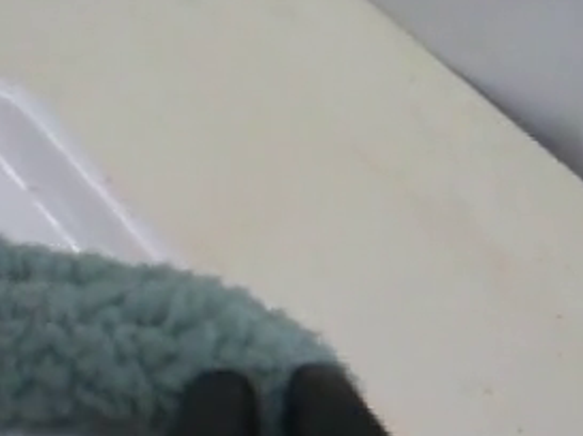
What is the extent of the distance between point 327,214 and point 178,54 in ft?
0.243

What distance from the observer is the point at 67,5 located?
13.73 inches

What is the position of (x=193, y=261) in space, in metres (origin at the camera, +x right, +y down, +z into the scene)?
(-0.031, 0.014, 0.332)

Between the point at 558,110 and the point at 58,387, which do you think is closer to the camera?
the point at 58,387

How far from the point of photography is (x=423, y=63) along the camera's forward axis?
1.248 ft

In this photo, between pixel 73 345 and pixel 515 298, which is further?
pixel 515 298

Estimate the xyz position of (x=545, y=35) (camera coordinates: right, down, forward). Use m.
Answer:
(0.082, -0.059, 0.348)

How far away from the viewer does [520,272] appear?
14.33 inches

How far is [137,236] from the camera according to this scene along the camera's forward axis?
32.1cm

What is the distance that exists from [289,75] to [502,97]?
7.9 cm

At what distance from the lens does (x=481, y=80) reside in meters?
0.384

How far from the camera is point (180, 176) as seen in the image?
1.117ft

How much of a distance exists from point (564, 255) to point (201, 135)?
13.2 cm

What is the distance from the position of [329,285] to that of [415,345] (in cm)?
3.4

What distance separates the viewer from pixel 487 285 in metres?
0.359

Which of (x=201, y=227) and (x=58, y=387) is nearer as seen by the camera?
(x=58, y=387)

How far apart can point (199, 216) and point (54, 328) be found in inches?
8.64

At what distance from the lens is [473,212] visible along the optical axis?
0.366 m

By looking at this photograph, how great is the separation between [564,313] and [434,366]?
5.2 cm

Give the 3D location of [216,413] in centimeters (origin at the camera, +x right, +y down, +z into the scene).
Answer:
(-0.7, 1.9, 10.3)

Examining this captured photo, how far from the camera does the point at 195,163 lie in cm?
34.3
